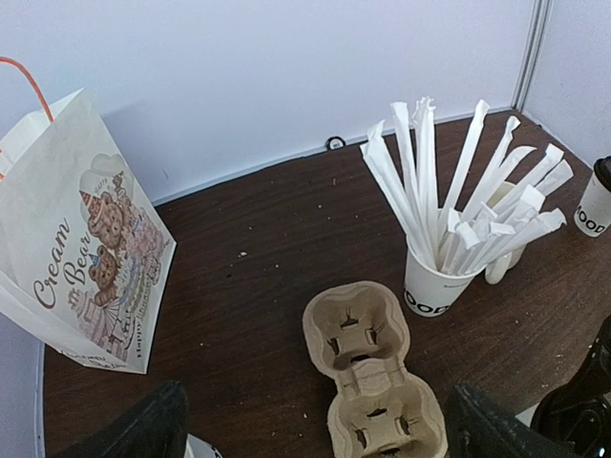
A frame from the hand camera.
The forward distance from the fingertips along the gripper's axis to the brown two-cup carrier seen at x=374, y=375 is 0.143m.
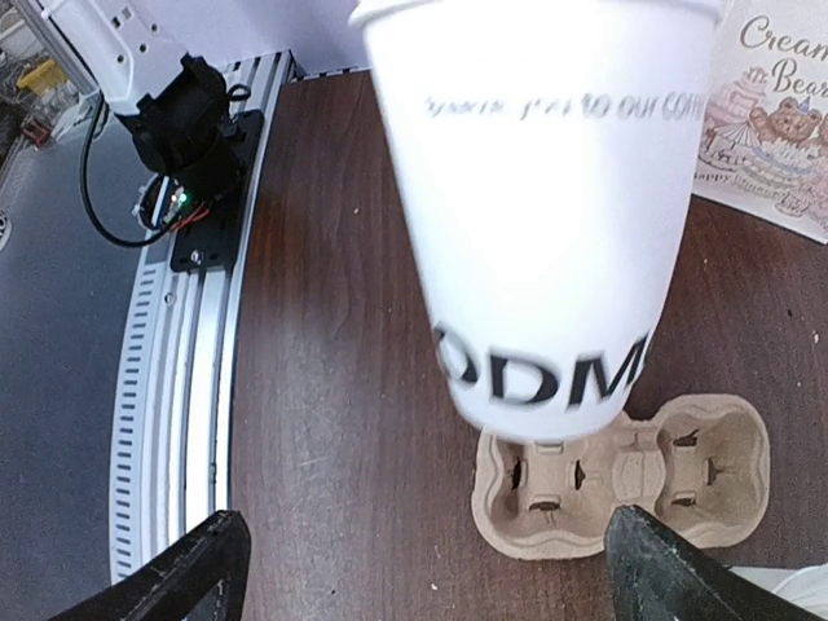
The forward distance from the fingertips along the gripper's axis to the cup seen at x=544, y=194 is 0.014m.
